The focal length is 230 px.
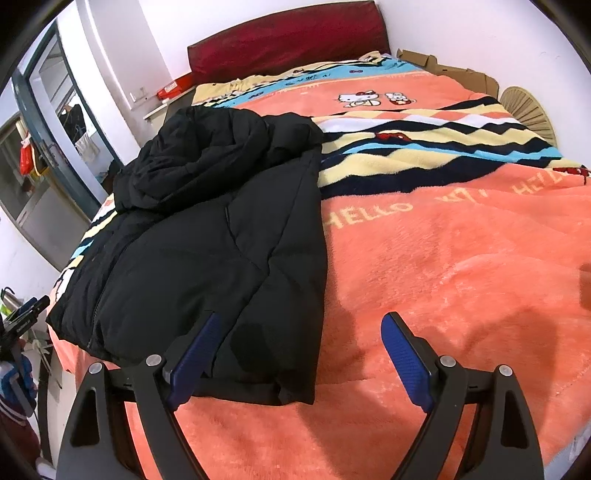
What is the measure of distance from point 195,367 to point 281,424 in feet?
0.295

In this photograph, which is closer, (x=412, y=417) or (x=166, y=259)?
(x=412, y=417)

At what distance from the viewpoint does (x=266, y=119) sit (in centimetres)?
37.8

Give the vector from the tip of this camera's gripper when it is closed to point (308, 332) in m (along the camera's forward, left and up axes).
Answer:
(0.005, -0.004, -0.014)

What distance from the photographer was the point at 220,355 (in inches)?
4.86

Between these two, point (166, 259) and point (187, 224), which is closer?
point (166, 259)

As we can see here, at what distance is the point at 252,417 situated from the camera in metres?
0.128

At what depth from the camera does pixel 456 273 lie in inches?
6.41

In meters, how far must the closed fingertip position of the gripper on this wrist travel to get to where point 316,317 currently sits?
0.021

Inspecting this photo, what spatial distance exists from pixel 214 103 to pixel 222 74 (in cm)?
41.0

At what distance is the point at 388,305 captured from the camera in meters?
0.167

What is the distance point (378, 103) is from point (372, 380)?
2.271ft

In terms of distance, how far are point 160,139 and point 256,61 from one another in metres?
1.500

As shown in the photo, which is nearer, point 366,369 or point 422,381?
point 422,381

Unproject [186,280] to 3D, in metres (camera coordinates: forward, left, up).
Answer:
(0.166, 0.091, -0.023)

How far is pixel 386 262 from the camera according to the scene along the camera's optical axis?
183 millimetres

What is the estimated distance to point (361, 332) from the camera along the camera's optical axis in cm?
15.9

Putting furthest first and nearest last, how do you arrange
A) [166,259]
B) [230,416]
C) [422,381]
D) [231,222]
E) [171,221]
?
[171,221] > [231,222] > [166,259] > [230,416] > [422,381]

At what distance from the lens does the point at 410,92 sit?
0.572 metres

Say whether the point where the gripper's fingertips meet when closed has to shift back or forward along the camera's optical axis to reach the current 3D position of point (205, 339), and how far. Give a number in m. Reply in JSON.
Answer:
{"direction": "back", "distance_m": 0.043}

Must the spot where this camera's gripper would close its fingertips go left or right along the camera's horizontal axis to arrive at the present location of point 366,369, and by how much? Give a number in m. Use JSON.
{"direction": "right", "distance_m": 0.046}

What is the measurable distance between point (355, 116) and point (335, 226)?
393 mm

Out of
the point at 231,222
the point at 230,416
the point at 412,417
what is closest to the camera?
the point at 412,417

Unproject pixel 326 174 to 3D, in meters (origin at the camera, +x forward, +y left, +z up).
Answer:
(0.304, -0.037, 0.107)

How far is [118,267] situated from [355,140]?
443 mm

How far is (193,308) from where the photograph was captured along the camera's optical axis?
14.5cm

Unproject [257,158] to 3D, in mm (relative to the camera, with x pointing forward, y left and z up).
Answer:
(315, 63, 137)
